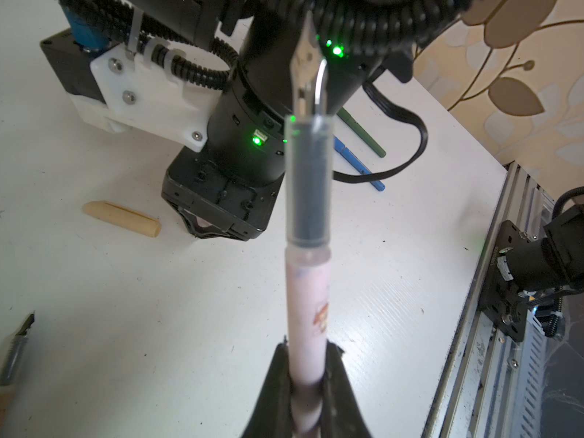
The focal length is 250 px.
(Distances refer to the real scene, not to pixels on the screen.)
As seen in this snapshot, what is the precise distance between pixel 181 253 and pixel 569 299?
23.68 inches

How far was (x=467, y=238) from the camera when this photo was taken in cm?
37.2

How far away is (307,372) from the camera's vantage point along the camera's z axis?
0.233ft

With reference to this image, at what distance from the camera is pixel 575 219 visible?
268mm

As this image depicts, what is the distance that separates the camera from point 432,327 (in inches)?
11.26

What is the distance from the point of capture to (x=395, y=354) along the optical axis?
0.258m

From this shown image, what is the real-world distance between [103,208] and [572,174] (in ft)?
2.667

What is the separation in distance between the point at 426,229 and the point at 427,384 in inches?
7.39

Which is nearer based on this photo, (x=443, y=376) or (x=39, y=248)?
(x=39, y=248)

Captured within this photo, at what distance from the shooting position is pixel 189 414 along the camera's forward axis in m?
0.190

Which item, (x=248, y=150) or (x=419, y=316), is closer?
(x=248, y=150)

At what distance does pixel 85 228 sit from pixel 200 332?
0.128m

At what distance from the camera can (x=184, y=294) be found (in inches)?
8.72

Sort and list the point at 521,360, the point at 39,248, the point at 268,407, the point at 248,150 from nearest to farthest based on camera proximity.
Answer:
the point at 268,407 < the point at 248,150 < the point at 39,248 < the point at 521,360

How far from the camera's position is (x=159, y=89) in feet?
0.462

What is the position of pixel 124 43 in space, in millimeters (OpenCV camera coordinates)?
(-81, -80, 125)

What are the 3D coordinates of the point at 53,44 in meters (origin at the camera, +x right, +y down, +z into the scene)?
(-0.125, -0.086, 0.137)

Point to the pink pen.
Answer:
(308, 296)
